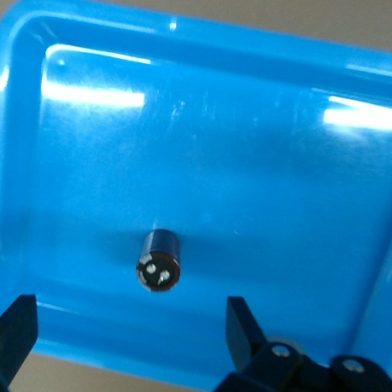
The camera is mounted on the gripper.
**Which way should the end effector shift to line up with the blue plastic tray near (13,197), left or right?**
left

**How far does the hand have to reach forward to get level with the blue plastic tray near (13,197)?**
0.092 m

